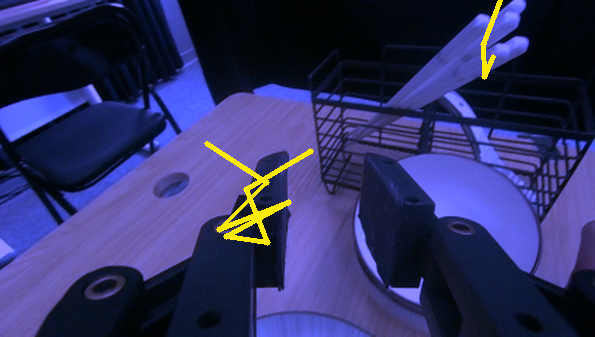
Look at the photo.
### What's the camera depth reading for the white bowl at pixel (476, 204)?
22.5 centimeters

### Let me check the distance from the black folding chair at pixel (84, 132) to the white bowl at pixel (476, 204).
107.5 centimeters

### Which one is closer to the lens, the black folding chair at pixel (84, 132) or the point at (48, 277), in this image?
the point at (48, 277)

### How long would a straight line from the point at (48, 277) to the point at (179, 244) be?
14.1 centimeters

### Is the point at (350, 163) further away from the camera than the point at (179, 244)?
yes

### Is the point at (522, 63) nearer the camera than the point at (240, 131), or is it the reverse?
the point at (240, 131)

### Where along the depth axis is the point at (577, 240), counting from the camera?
27.8 centimeters

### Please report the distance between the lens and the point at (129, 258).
32.9 centimeters

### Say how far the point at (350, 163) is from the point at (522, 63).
93.6 centimeters

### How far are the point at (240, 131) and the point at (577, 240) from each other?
42.7 centimeters

